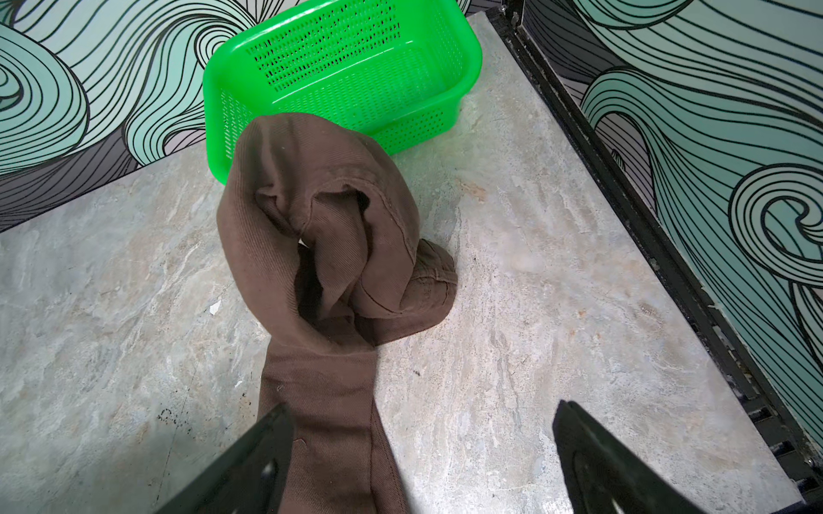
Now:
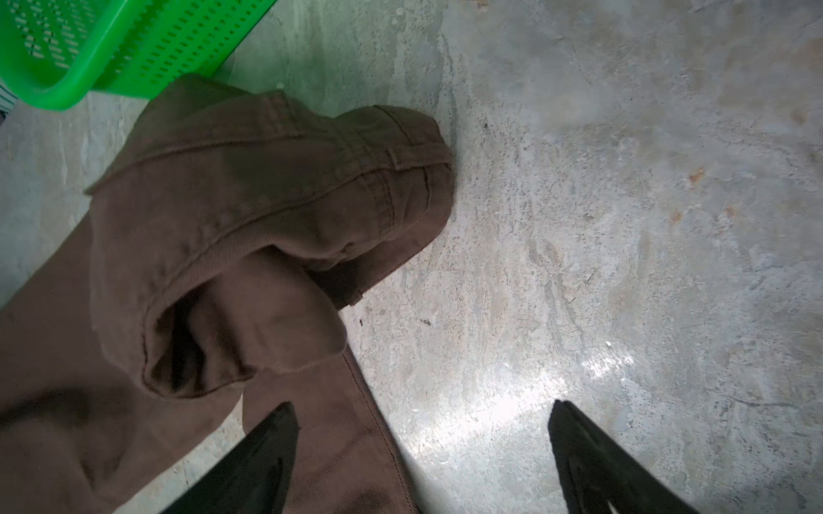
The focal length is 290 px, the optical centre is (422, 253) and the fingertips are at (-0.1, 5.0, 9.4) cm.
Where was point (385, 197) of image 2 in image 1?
[428, 291]
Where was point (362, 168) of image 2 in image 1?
[421, 274]
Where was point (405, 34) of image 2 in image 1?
[438, 201]
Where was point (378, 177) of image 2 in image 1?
[427, 281]
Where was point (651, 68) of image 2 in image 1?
[561, 253]
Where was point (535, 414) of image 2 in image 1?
[482, 455]
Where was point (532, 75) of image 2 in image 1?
[503, 240]
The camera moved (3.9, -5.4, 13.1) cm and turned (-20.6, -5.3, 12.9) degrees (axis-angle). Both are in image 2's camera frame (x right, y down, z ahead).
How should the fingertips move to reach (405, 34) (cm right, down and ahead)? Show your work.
Same point in image 1: (438, 201)
Lens distortion: small, but non-square pixels can throw off triangulation
Depth by eye ≈ 22.7 cm
Right of the camera ≈ -1.4 cm
Down from the camera ≈ -16.1 cm
Offset = (right, down, depth) − fingertips = (-1.4, -16.1, 22.7) − (-0.1, 5.0, 9.4) = (-1.3, -21.1, 13.3) cm
Between the fingers? no
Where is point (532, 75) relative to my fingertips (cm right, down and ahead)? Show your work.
Same point in image 1: (503, 240)
Lens distortion: small, but non-square pixels can throw off triangulation
Depth by eye ≈ 20.5 cm
Right of the camera ≈ 7.7 cm
Down from the camera ≈ -11.8 cm
Offset = (right, down, depth) − fingertips = (7.7, -11.8, 20.5) − (-0.1, 5.0, 9.4) = (7.8, -16.8, 11.1) cm
Between the fingers? no
